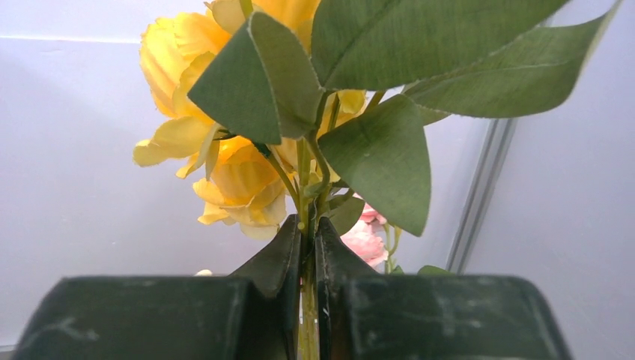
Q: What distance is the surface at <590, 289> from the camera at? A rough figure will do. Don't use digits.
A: Forty-four centimetres
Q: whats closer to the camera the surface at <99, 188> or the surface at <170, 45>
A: The surface at <170, 45>
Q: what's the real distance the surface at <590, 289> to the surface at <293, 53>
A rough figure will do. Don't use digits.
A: Fifty-six centimetres
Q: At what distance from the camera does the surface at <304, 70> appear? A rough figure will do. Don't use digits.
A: Nine centimetres
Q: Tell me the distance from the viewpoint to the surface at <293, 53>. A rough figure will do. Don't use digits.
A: Eight centimetres
